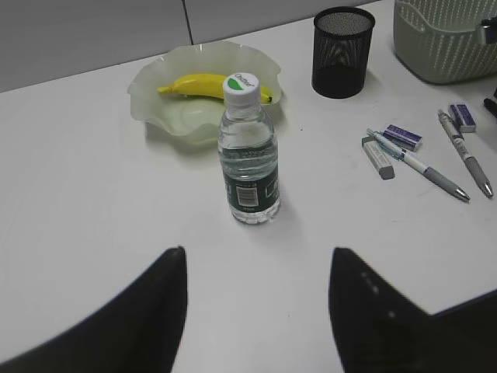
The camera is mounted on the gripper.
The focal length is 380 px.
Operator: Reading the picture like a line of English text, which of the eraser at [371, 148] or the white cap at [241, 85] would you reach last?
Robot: The eraser
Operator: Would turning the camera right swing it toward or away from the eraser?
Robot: Toward
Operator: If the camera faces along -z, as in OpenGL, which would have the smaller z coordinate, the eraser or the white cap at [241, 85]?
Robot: The eraser
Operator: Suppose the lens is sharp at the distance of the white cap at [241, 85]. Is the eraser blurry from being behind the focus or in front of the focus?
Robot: Behind the focus
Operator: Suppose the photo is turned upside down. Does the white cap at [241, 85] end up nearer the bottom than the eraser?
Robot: Yes
